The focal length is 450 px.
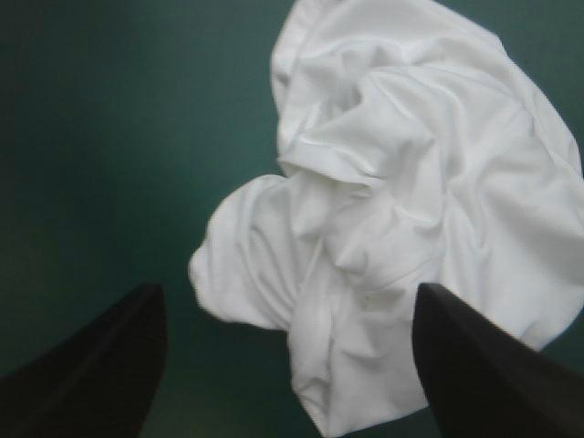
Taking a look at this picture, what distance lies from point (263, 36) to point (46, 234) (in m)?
0.222

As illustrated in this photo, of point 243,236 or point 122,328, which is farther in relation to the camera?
point 243,236

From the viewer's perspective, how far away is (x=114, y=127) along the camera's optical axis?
1.142 ft

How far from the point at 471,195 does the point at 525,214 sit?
0.115 ft

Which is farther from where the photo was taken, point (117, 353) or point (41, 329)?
point (41, 329)

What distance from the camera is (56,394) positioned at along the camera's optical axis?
0.069 meters

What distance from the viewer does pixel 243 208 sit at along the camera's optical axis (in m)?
0.333

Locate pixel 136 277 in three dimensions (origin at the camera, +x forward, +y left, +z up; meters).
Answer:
(0.336, 0.112, -0.060)

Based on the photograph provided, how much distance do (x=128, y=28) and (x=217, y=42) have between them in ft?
0.235

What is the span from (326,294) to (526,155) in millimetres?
168

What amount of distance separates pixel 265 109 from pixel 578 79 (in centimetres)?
22.4

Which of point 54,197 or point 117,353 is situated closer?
point 117,353

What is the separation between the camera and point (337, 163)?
0.327 meters

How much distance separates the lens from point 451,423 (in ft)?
0.319

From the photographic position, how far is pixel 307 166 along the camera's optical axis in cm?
32.7

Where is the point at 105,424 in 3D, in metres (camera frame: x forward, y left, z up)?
(0.085, 0.034, -0.043)

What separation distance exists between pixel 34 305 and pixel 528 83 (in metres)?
0.391

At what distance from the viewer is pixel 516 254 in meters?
0.302

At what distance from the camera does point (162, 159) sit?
0.343 meters

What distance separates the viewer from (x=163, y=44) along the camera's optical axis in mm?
350

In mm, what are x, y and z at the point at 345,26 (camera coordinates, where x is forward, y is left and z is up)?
(333, -42, 125)
